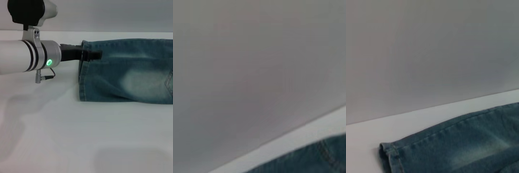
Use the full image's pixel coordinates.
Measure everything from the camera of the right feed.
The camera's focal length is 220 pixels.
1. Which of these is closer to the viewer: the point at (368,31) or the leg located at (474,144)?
The point at (368,31), by the look of it.
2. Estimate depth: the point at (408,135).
Around 337 mm.
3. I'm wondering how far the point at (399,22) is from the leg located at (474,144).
My estimate is 221 mm.
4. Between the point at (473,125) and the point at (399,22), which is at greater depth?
The more distant is the point at (473,125).
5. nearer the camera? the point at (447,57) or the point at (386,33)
The point at (386,33) is closer to the camera.
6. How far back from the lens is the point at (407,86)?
It's about 348 mm away.
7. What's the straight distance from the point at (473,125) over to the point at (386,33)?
220 mm or so.
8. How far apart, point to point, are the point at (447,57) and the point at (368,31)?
Estimated: 135 mm.
